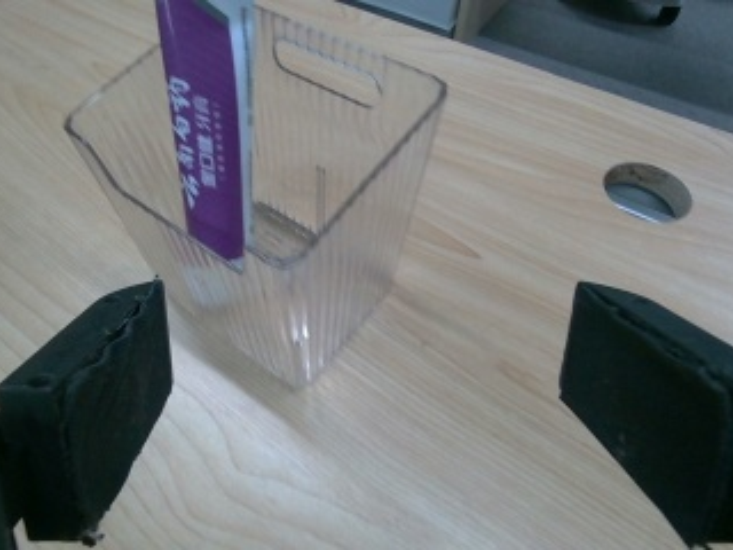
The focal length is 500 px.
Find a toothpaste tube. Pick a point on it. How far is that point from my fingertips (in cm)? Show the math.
Where the fingertips would meet: pixel (363, 303), depth ≈ 11.2 cm
Toothpaste tube: pixel (205, 26), depth ≈ 19.0 cm
Forward = object depth - fingertip depth = 19.0 - 11.2 = 7.8 cm
Right of the fingertips ≈ -5.5 cm
Down from the fingertips ≈ -10.2 cm
Straight-line distance = √(forward² + right² + down²) = √(7.8² + (-5.5)² + (-10.2)²) = 14.0 cm
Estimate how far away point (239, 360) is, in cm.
23.9
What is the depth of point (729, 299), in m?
0.255
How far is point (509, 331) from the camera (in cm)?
24.6
